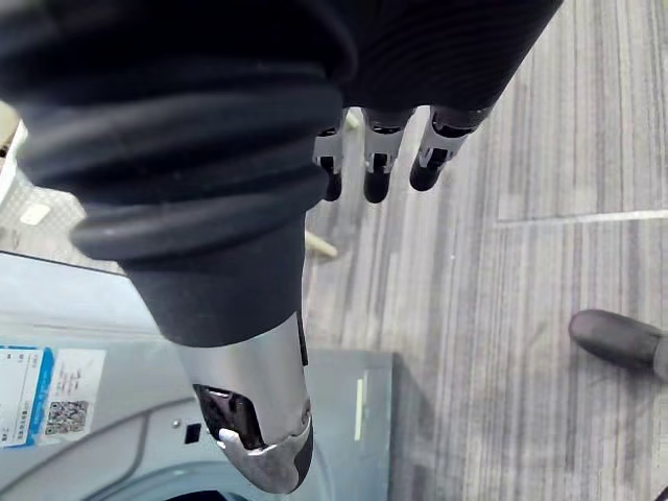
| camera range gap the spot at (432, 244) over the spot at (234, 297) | 59.1 cm. |
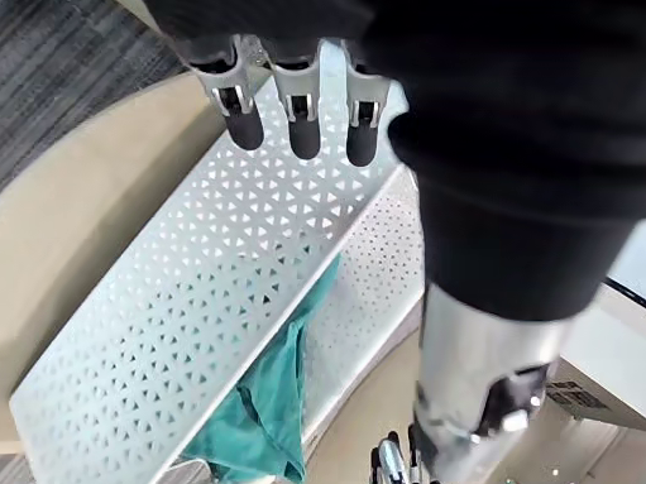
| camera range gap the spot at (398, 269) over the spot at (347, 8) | 40.2 cm. |
